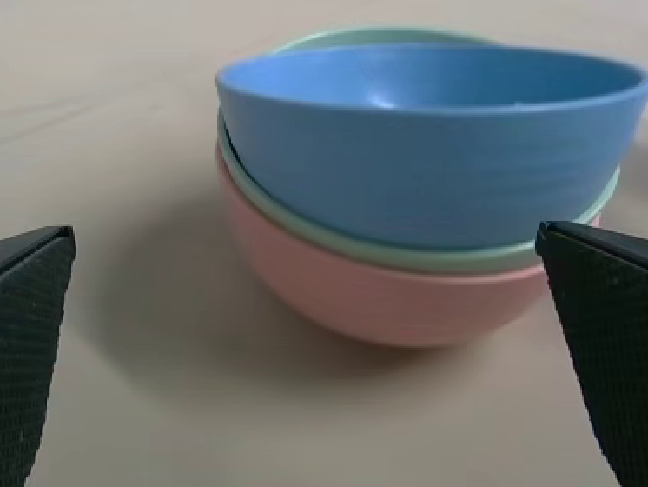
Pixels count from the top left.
What's the camera depth reading for the surface at <417, 380> (cm)? Tell me briefly. Along the camera's viewing axis, the surface at <417, 380> is 23.9 centimetres out.
What's the camera depth reading for the surface at <261, 426> (cm)? Tell me briefly. Along the camera's viewing axis, the surface at <261, 426> is 21.7 centimetres out.
What's the camera depth reading for the surface at <297, 60> (cm)? Tell me briefly. Along the camera's viewing axis, the surface at <297, 60> is 26.3 centimetres out.
What's the camera depth reading for the surface at <223, 386> (cm)? Tell me briefly. Along the camera's viewing axis, the surface at <223, 386> is 22.6 centimetres out.
What's the camera depth reading for the surface at <68, 150> (cm)? Tell me briefly. Along the camera's viewing axis, the surface at <68, 150> is 32.8 centimetres out.
